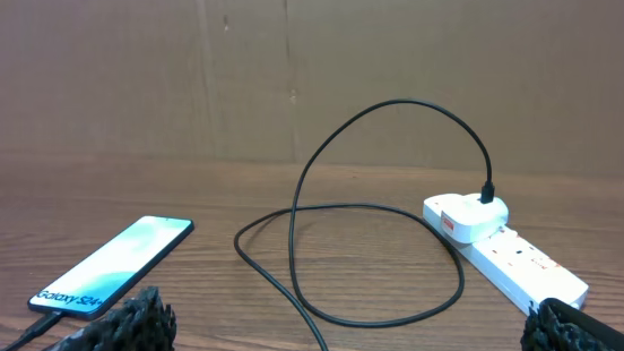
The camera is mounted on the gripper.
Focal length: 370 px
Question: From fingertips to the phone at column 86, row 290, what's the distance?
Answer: 14.7 in.

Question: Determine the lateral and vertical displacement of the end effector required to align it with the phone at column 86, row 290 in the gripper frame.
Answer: Left: 10.4 in; down: 6.7 in.

